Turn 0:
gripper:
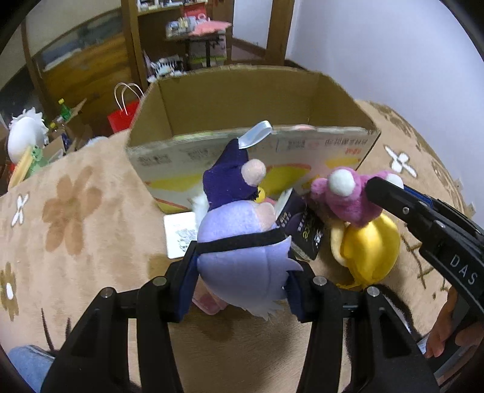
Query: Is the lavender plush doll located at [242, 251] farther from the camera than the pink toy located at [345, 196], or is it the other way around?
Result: the pink toy
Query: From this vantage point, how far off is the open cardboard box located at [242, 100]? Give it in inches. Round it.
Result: approx. 10 inches
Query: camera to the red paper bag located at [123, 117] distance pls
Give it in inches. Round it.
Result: approx. 23 inches
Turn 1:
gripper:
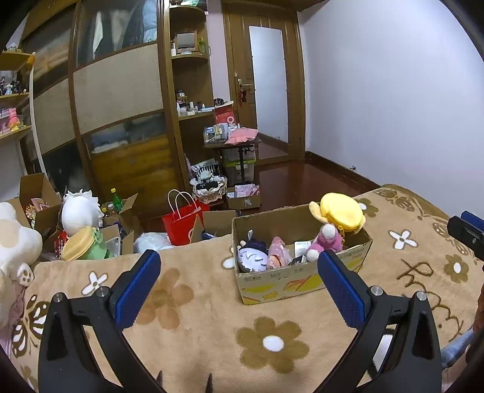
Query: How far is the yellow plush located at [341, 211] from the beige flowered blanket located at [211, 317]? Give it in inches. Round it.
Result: approx. 12 inches
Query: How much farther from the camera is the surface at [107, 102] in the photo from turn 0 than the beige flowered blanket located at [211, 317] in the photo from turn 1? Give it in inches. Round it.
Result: 25 inches
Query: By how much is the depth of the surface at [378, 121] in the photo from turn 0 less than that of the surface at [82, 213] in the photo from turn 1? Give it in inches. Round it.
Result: 10 inches
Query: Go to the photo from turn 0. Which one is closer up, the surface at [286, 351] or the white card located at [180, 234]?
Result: the surface at [286, 351]
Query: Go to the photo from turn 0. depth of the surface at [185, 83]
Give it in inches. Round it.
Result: approx. 8 inches
